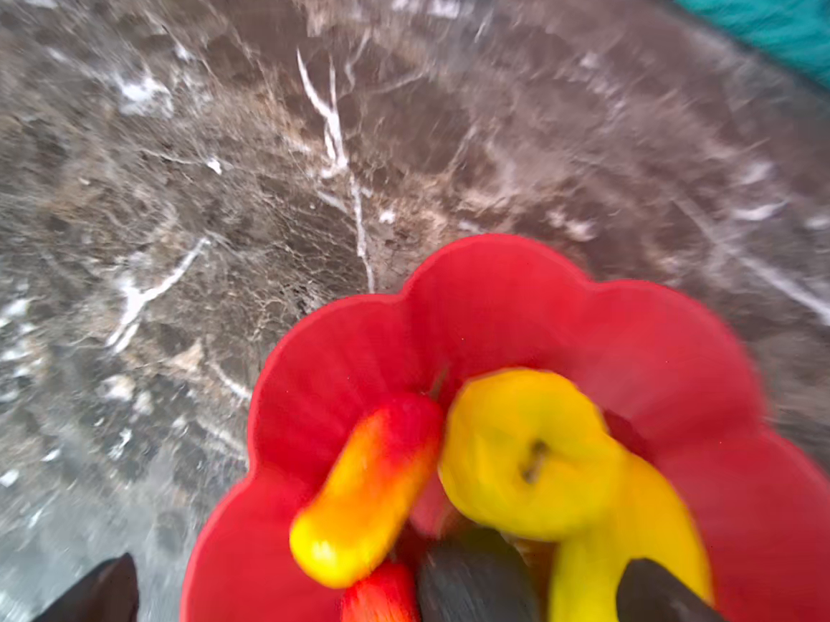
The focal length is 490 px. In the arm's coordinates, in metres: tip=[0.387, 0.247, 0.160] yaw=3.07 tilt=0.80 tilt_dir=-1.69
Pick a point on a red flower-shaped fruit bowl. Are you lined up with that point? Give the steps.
Red flower-shaped fruit bowl: pixel (497, 304)
Going straight down, the gripper lands at: (357, 530)
Gap right in the image ≈ 0.067 m
Gap up in the image ≈ 0.092 m
Image right, in the arm's axes = (cos(yaw), sin(yaw)) = (cos(3.07), sin(3.07)) = (-0.997, 0.072)
Image up, in the arm's axes = (-sin(yaw), cos(yaw)) = (-0.072, -0.997)
Move = gap right × image right + gap up × image up = 0.067 × (-0.997, 0.072) + 0.092 × (-0.072, -0.997) = (-0.073, -0.087) m
Target = tip + move = (0.387, 0.247) + (-0.073, -0.087) = (0.314, 0.160) m
Distance to move = √((-0.073)² + (-0.087)²) = 0.114 m
Lined up (within 0.02 m)? 0.114 ≥ 0.02, so no
